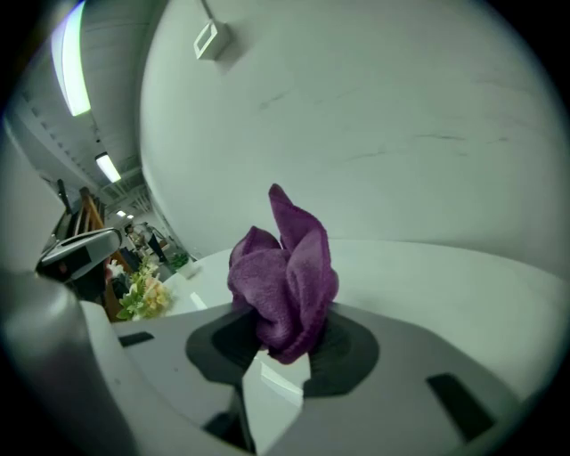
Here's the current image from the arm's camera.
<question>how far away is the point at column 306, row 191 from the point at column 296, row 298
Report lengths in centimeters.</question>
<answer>roughly 23.4 centimeters</answer>
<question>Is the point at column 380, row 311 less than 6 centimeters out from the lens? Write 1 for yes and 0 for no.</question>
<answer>0</answer>
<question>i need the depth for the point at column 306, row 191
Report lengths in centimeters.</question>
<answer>roughly 27.6 centimeters</answer>
